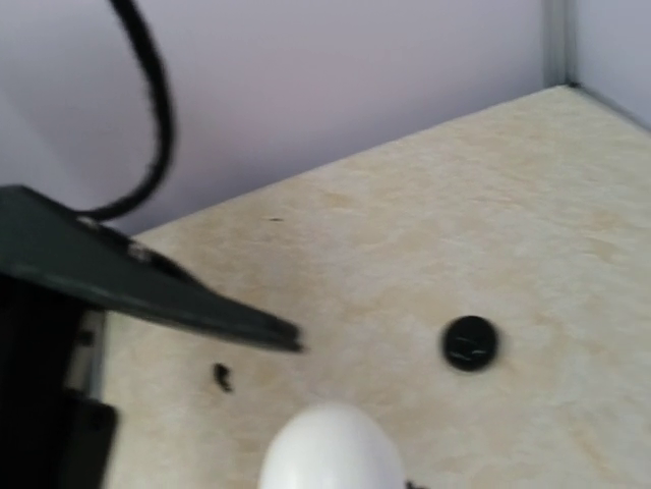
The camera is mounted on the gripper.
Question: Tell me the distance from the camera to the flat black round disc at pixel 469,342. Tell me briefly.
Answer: 40.8cm.

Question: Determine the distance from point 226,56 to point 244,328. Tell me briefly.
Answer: roughly 60.9cm

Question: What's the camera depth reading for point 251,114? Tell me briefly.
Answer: Approximately 70.1cm.

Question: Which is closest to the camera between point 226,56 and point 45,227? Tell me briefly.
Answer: Point 45,227 is in front.

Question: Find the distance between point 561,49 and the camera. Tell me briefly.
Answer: Close to 74.0cm.

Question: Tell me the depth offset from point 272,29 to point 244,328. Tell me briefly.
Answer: Estimated -53.6cm.

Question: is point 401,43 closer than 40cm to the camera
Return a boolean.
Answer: false

